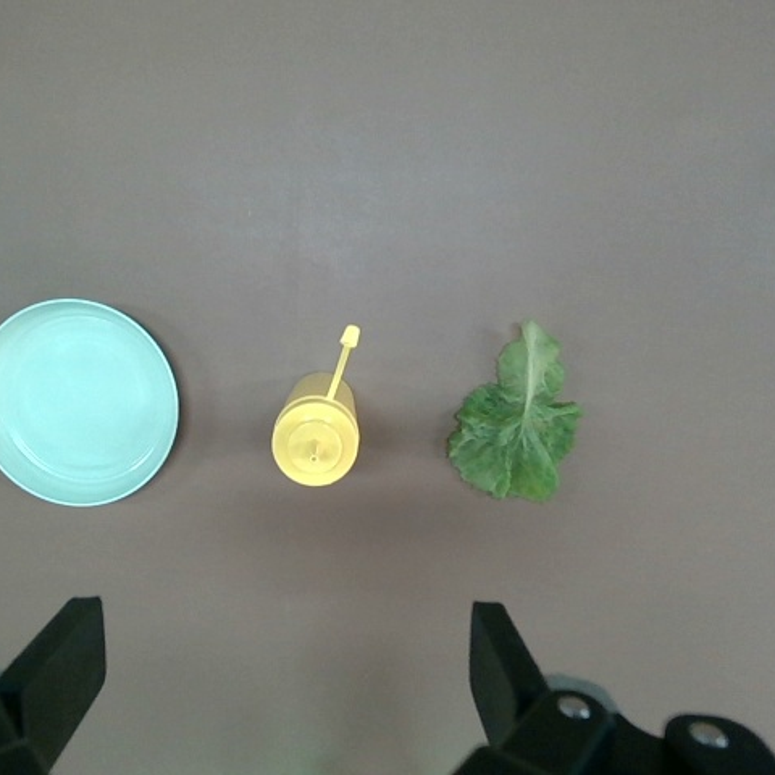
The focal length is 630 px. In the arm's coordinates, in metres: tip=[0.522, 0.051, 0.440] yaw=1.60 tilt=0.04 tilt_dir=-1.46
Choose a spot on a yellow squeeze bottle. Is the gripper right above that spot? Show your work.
Yellow squeeze bottle: pixel (315, 428)
Spot straight below the gripper: (329, 429)
Error right in the picture: about -0.010 m
Error up in the picture: about 0.000 m
Picture right, in the arm's axes = (cos(yaw), sin(yaw)) = (cos(1.60), sin(1.60)) = (-0.029, 1.000)
Picture up, in the arm's axes = (-sin(yaw), cos(yaw)) = (-1.000, -0.029)
Move = error right * picture right + error up * picture up = -0.010 * (-0.029, 1.000) + 0.000 * (-1.000, -0.029) = (0.000, -0.010) m
New position = tip + move = (0.522, 0.051) + (0.000, -0.010) = (0.522, 0.041) m
Distance to move = sqrt(0.000^2 + (-0.010)^2) = 0.010 m
Lined up (within 0.02 m)? 0.010 < 0.02, so yes
